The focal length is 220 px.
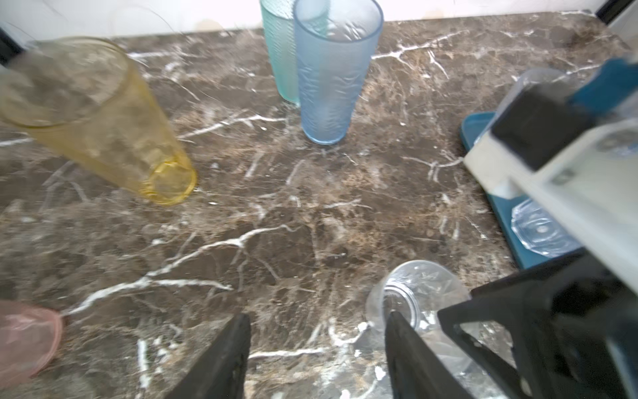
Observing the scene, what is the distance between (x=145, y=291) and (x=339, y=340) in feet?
0.669

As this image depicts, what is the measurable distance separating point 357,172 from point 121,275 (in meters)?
0.289

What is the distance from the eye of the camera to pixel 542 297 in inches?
3.73

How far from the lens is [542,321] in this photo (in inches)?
3.63

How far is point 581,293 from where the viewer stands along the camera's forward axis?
9.5 centimetres

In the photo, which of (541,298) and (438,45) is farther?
(438,45)

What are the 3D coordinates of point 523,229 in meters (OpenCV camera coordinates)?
(0.246, 0.035, 0.265)

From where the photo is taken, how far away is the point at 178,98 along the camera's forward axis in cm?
33.4

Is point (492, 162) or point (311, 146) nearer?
point (492, 162)

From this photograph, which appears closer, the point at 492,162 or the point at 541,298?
the point at 541,298

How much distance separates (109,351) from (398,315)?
0.272 metres

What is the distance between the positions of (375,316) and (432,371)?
0.585 ft

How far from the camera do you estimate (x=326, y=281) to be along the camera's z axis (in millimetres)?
244

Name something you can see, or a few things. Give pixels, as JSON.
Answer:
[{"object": "amber glass", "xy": [99, 121]}, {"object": "pale-blue glass", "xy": [332, 76]}]

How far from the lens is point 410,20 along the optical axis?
458 millimetres

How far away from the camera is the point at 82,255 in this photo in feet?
0.790

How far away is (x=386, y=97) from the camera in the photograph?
1.177 ft

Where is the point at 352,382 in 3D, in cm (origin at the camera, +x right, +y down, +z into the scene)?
(3.4, 16.2, 21.0)
